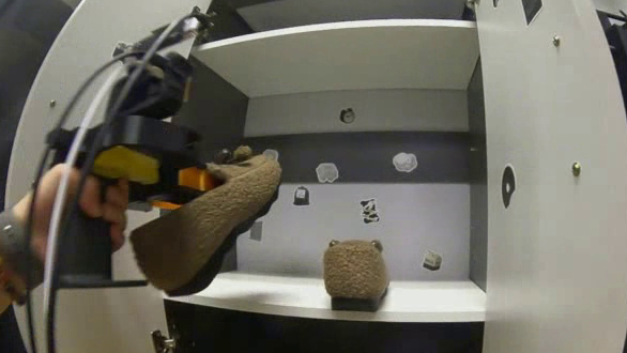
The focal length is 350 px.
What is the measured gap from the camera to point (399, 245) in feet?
2.048

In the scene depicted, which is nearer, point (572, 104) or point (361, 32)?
point (572, 104)

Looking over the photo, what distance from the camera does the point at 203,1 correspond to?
20.96 inches

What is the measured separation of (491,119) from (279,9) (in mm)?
525

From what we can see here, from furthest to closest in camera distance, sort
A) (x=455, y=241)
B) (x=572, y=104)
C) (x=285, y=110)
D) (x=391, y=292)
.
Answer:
(x=285, y=110), (x=455, y=241), (x=391, y=292), (x=572, y=104)

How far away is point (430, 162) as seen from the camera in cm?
63.4

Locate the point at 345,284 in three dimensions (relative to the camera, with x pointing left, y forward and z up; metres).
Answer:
(-0.032, 0.359, -0.134)

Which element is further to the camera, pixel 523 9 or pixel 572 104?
pixel 523 9

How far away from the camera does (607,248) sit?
4.45 inches

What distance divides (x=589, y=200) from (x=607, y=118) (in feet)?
0.172

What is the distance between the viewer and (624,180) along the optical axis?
0.357ft

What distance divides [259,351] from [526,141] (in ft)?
2.159

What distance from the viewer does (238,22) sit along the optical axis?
67.0 centimetres

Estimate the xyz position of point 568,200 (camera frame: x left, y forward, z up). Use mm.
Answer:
(-149, 160, -12)

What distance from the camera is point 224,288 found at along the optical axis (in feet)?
1.638

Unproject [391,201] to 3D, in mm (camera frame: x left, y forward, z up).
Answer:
(-149, 645, -55)

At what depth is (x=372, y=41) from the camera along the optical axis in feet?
1.644

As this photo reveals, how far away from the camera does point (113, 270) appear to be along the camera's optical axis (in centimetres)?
37.5

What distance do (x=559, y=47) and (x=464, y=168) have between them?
0.472 meters

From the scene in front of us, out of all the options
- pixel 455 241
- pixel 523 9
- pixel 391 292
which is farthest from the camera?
pixel 455 241

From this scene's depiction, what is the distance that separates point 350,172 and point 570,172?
1.729 feet

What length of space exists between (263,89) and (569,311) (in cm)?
71.1

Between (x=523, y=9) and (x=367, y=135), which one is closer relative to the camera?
(x=523, y=9)
